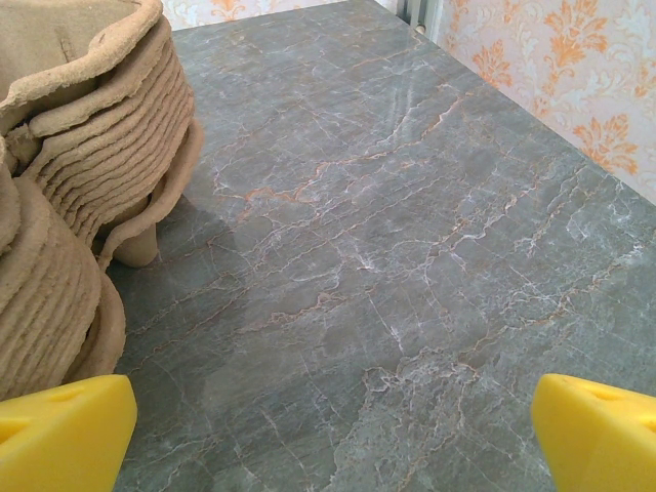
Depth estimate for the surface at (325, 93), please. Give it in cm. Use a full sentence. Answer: In this image, the depth of the surface at (325, 93) is roughly 30.7 cm.
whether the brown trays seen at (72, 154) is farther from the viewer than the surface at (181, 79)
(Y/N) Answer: N.
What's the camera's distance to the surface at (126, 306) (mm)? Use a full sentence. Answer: From the viewpoint of this photo, the surface at (126, 306) is 186 mm away.
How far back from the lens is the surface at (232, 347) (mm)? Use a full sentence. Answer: The surface at (232, 347) appears at a camera distance of 172 mm.
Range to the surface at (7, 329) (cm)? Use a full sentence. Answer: The surface at (7, 329) has a depth from the camera of 8.6 cm.
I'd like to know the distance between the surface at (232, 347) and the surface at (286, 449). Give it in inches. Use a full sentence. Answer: The segment joining the surface at (232, 347) and the surface at (286, 449) has a length of 1.9 in.
